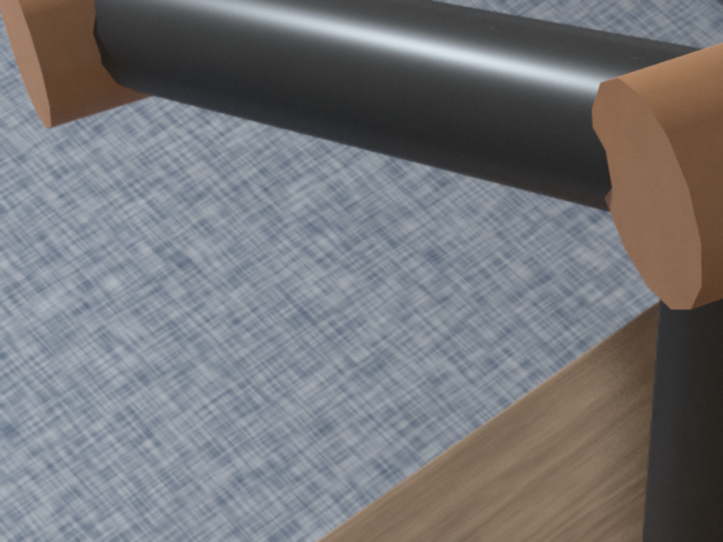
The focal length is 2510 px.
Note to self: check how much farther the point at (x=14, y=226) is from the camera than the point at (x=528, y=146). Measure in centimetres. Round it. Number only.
150
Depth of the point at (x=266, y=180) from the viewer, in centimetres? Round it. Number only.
239
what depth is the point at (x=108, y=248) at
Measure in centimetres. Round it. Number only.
235
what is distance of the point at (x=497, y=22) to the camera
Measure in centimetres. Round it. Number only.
89
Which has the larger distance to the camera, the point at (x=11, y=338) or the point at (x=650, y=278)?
point at (x=11, y=338)
